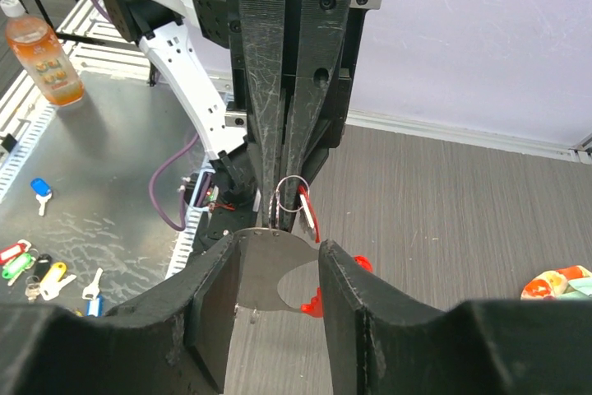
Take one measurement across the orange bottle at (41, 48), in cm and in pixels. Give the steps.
Real size ≈ 8.0 cm
Opposite edges: (20, 62), (57, 38)
Size in pixels = sqrt((57 - 20)^2 + (62 - 38)^2) = 44 px
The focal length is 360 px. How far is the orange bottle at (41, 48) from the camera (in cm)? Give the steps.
Depth = focal length * real size / size in pixels = 360 * 8.0 / 44 = 65.5 cm
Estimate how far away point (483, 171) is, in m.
0.744
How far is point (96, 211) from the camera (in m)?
0.642
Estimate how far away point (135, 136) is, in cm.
72.9
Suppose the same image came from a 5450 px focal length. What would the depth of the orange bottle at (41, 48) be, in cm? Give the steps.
Depth = focal length * real size / size in pixels = 5450 * 8.0 / 44 = 990.9 cm
